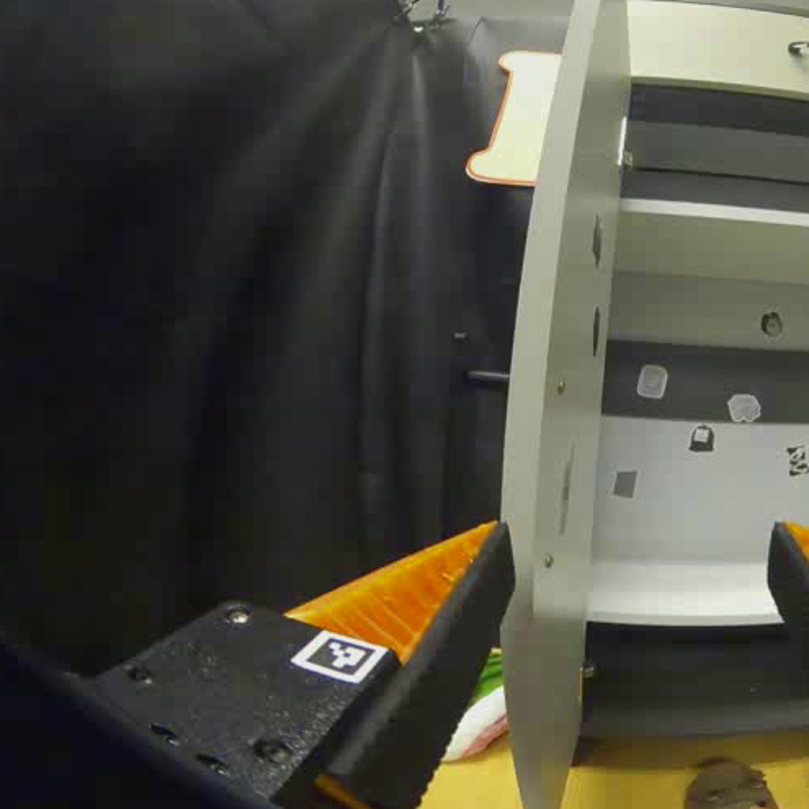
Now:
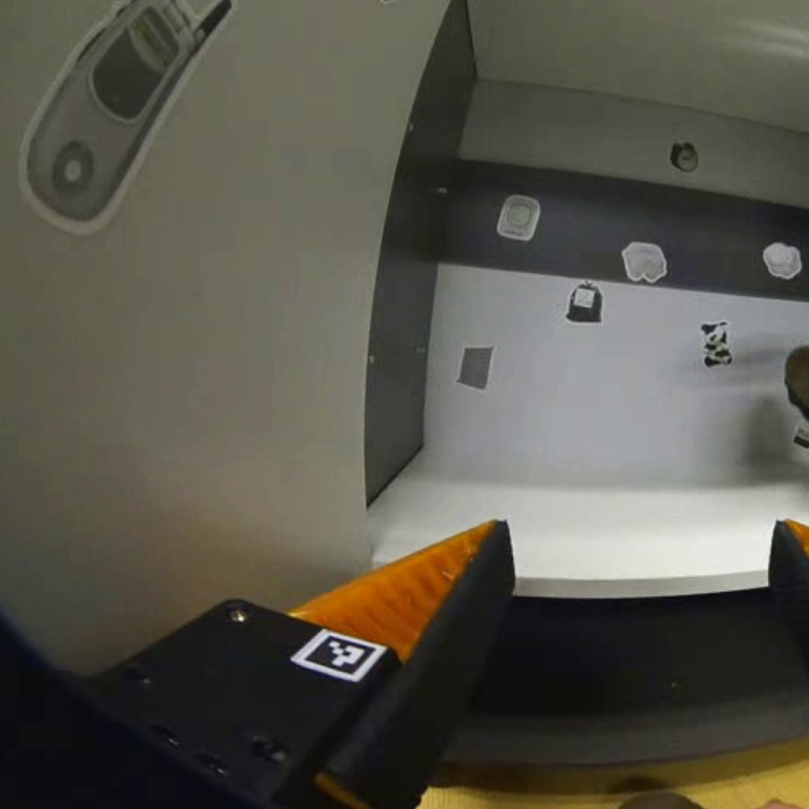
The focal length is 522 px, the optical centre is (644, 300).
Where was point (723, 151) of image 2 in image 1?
[801, 315]
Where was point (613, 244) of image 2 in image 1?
[721, 396]
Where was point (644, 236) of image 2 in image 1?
[743, 388]
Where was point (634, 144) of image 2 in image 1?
[733, 318]
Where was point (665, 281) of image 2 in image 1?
[760, 420]
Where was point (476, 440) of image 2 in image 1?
[627, 532]
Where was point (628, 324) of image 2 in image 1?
[733, 450]
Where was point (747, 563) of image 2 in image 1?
hidden
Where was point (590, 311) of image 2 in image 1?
[706, 444]
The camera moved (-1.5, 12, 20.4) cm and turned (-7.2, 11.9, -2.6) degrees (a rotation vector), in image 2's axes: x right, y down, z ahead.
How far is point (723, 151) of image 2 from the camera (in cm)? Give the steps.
Same point in image 1: (801, 315)
Lens distortion: too large to triangulate
Depth by eye ≈ 53.5 cm
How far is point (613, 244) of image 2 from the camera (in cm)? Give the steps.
Same point in image 1: (721, 396)
Lens distortion: too large to triangulate
Depth by eye ≈ 50.5 cm
